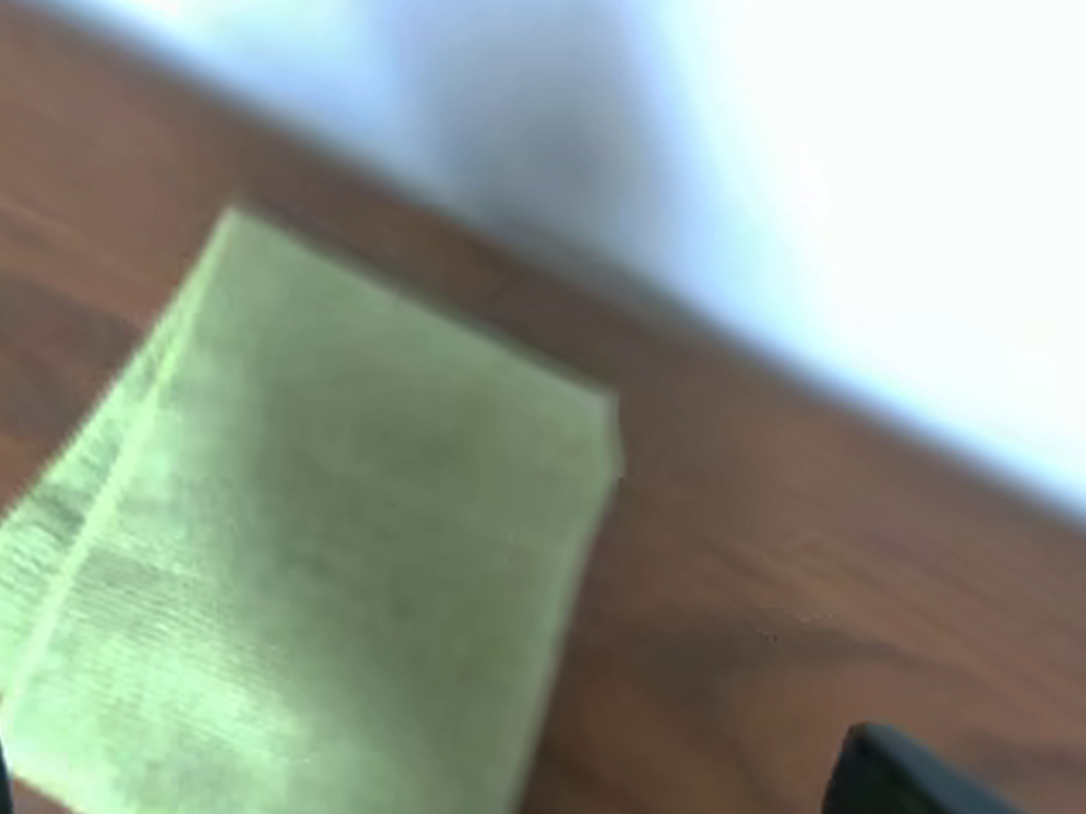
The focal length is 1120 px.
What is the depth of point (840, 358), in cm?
36.9
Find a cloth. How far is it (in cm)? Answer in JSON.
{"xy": [256, 609], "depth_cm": 29.5}
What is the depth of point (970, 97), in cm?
27.4
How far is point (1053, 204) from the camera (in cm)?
29.1
